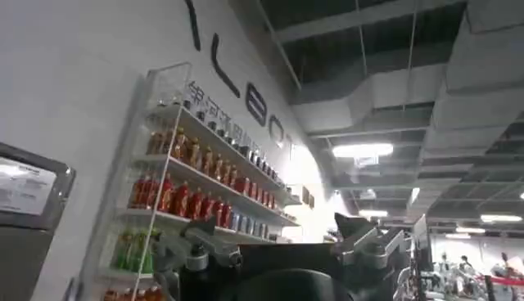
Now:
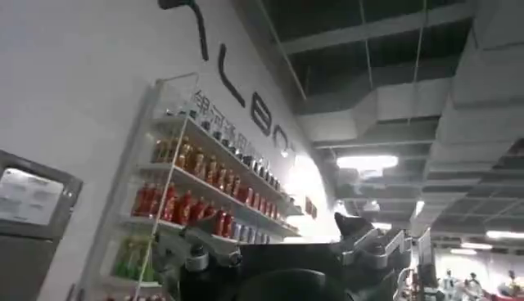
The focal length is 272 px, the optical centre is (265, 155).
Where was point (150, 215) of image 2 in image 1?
[147, 207]
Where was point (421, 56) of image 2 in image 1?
[415, 42]
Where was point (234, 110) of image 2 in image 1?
[229, 100]
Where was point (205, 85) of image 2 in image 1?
[198, 75]
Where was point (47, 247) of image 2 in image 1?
[43, 237]
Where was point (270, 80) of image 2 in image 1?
[264, 70]
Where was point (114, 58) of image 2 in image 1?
[104, 48]
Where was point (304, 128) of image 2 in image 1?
[299, 117]
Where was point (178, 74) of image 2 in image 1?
[170, 64]
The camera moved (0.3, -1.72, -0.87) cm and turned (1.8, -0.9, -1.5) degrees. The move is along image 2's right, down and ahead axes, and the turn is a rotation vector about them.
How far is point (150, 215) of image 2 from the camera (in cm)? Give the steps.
In image 1: (147, 207)
Lens distortion: small
Without the rotation = (147, 207) rotated by (-1.8, 0.9, 1.5) degrees = (150, 212)
Parallax in y = 212 − 215 = -3 px, too small to triangulate
Depth by eye ≈ 148.8 cm
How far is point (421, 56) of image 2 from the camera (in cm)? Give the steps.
In image 1: (415, 42)
Lens distortion: small
Without the rotation = (415, 42) rotated by (-1.8, 0.9, 1.5) degrees = (422, 55)
Parallax in x = 422 − 421 = 1 px, too small to triangulate
Depth by eye ≈ 401.8 cm
